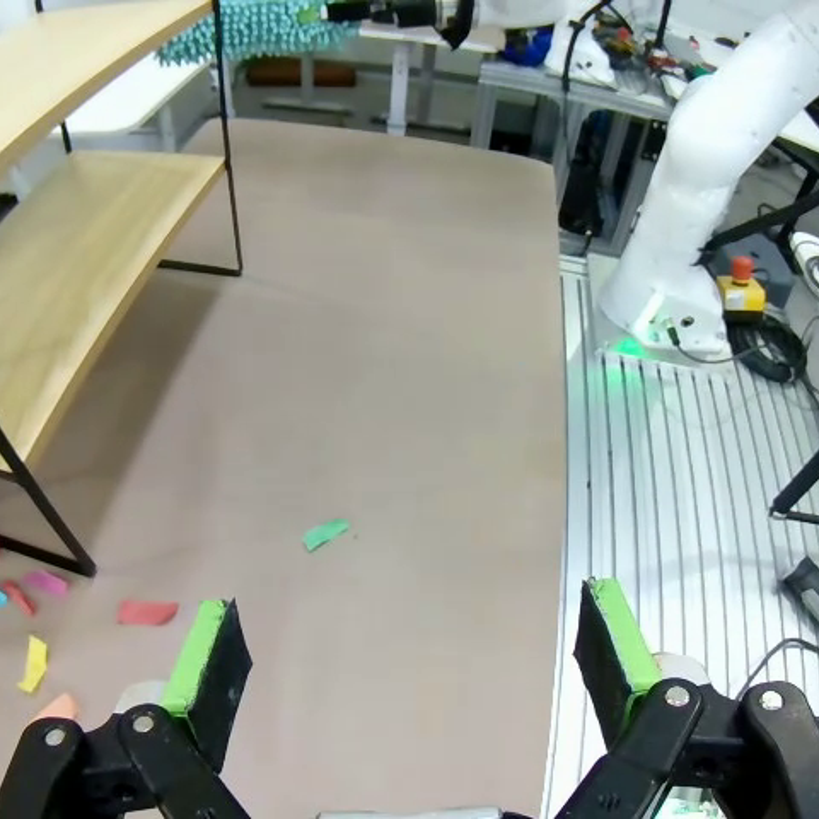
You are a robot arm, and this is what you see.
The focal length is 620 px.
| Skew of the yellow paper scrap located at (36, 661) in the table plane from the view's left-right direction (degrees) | 83 |
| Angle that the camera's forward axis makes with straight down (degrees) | 39 |
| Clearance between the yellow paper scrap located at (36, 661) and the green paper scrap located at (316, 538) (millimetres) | 239 |
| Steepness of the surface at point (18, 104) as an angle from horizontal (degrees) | 0 |
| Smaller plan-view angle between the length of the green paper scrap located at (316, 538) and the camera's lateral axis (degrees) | 32 |
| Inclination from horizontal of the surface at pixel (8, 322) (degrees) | 0 |
